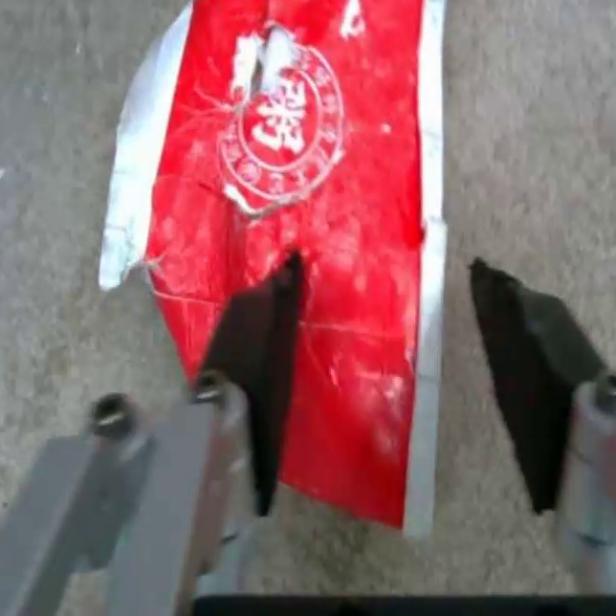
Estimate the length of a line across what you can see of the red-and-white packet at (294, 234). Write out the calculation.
Physical size: about 11.0 cm
Endpoints: (105, 226), (444, 241)
Apparent size = sqrt((444 - 105)^2 + (241 - 226)^2) = 339 px
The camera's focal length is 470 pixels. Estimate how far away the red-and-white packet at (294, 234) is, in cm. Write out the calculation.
Distance = focal length * physical size / apparent size = 470 * 11.0 / 339 = 15.3 cm
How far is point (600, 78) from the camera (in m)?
0.177
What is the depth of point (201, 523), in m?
0.064
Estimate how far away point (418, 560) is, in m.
0.144
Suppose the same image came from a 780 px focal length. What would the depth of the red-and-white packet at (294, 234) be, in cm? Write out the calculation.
Distance = focal length * physical size / apparent size = 780 * 11.0 / 339 = 25.3 cm
